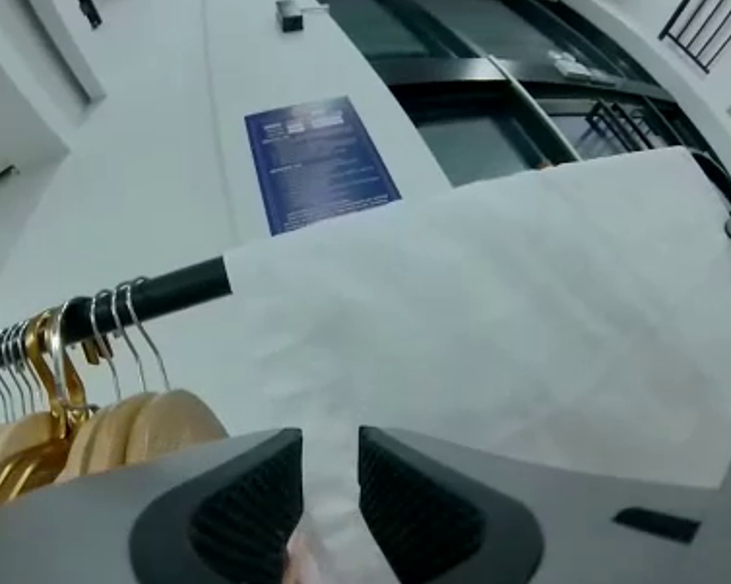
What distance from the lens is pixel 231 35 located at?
843 mm

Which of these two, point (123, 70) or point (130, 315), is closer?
point (130, 315)

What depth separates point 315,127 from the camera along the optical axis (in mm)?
688

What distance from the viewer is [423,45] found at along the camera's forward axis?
5.381 feet

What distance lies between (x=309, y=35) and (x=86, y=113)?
0.874m

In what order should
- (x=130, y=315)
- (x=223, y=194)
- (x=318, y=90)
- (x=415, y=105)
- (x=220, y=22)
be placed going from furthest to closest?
(x=415, y=105)
(x=220, y=22)
(x=318, y=90)
(x=223, y=194)
(x=130, y=315)

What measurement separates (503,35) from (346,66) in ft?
7.068

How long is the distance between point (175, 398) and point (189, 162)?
717 mm

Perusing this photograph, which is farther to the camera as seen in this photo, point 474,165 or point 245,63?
point 474,165

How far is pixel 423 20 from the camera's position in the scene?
164.3cm

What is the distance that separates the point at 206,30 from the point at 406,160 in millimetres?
1086

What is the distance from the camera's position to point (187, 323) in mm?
504

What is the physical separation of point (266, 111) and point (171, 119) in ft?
0.980

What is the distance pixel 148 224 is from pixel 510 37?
294.0 centimetres

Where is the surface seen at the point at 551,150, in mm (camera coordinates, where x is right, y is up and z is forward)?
(941, 695, 1270)

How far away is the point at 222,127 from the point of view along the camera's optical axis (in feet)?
2.196

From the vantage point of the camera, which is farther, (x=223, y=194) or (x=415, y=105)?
(x=415, y=105)

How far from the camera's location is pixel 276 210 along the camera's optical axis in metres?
0.596

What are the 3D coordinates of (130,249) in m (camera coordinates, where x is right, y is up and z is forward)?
(-0.526, 0.095, 0.540)

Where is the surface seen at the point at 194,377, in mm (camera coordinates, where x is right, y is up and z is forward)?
(-310, -160, 475)

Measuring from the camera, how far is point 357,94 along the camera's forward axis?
0.757 m

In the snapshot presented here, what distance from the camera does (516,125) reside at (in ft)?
4.567

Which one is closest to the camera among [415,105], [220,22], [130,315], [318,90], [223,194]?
[130,315]
